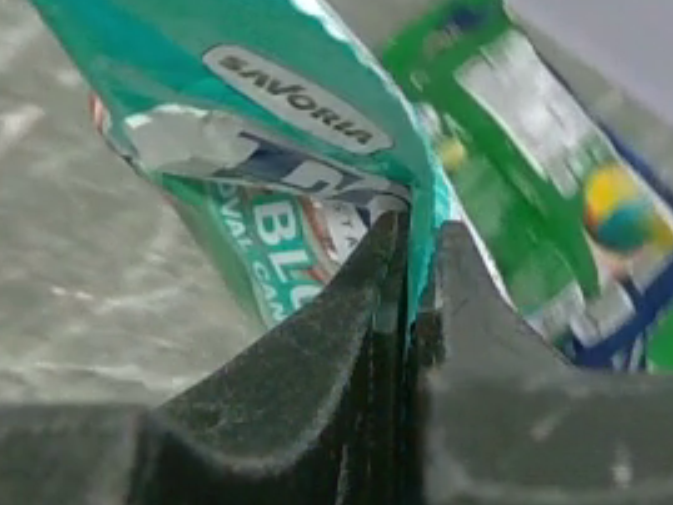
Give me the range from the camera to the teal pouch seen at column 243, row 138. (Unit: metres) Leave out the unit.
0.155
How far off is the green bag seen at column 581, row 213 from whoever took this picture? (Unit: metres) Leave out the unit.
0.516
distance the green bag seen at column 581, row 213 and the teal pouch seen at column 243, row 138
(Unit: metres) Leave out the unit.
0.390
What distance is the spot at pixel column 268, row 273 from the camera at? (Unit: metres) Leave out the unit.
0.173
Can you tell how far the spot at pixel column 421, row 248 is from the camera? (Unit: metres) Leave out the unit.
0.128
